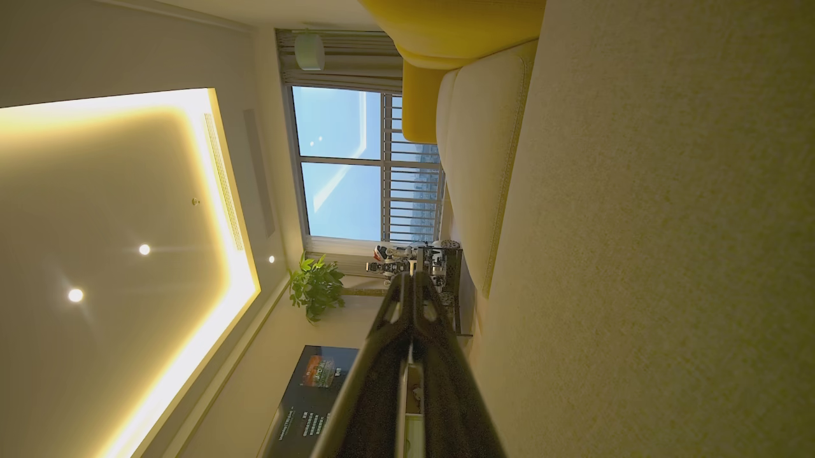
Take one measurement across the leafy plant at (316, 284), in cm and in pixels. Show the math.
True size ≈ 76.5 cm
Edges: (316, 260), (317, 321)
Size in the image = √((317 - 316)² + (321 - 260)²) = 61 px
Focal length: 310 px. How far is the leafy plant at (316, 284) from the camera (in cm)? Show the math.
Distance from the camera = focal length · true size / size in the image = 310 · 76.5 / 61 = 388.8 cm
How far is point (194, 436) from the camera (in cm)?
259.1
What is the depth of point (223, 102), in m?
3.084
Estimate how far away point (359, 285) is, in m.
4.303
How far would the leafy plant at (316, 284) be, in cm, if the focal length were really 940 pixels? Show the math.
Distance from the camera = focal length · true size / size in the image = 940 · 76.5 / 61 = 1178.9 cm
